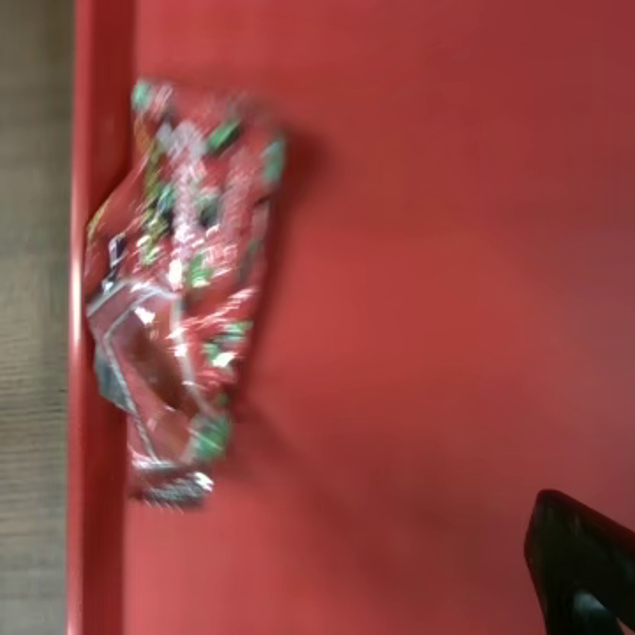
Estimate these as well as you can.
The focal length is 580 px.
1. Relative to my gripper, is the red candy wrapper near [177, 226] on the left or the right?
Left
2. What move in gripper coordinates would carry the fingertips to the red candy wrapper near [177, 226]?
Left: 23 mm / up: 21 mm / forward: 96 mm
